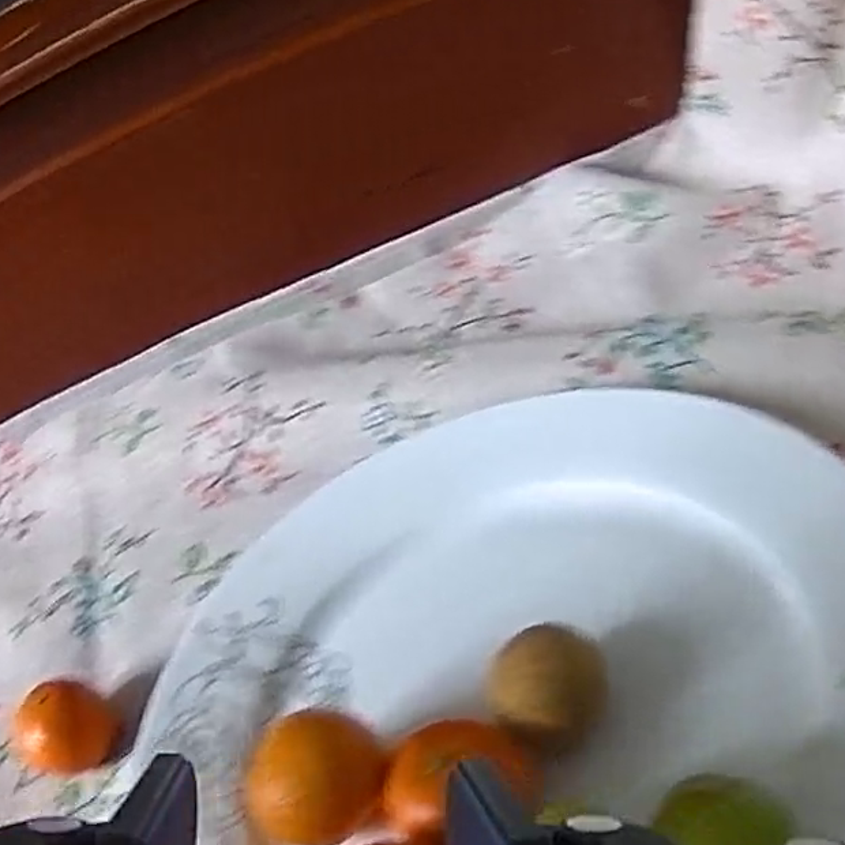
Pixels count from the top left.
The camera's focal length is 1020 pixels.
Is the green fruit at (x=723, y=821) lost if only the left half of the frame is kept? -> Yes.
Turn the picture upside down. Is the orange at (x=314, y=766) now to the left or right of the green fruit at (x=723, y=821)? -> Right.
